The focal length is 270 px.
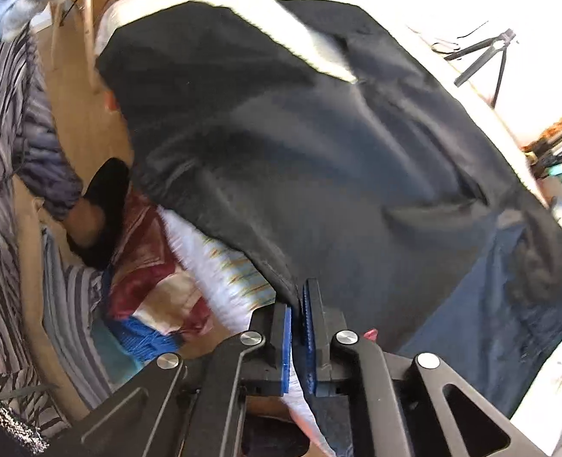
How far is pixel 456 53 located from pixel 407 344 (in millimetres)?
627

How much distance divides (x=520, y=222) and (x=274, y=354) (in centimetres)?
34.1

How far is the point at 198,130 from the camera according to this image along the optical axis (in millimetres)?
164

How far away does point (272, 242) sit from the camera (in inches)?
6.22

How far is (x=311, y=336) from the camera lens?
83 millimetres

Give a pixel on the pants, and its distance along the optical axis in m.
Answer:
[335, 162], 0.182 m

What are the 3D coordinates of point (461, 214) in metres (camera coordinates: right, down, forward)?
(0.156, -0.012, 0.190)

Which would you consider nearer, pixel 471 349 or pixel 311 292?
pixel 311 292

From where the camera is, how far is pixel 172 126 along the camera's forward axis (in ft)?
0.540

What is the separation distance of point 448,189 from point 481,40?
511 millimetres

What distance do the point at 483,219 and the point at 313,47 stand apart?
0.908 feet

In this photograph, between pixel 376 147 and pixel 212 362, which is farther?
pixel 376 147

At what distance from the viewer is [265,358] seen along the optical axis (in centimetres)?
7.5

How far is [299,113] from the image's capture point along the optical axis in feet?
0.592

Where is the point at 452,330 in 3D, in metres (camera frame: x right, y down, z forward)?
(0.130, 0.079, 0.161)

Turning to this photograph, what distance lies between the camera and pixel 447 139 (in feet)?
0.832

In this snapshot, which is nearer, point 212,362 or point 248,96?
point 212,362

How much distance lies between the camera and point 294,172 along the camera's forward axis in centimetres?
17.5
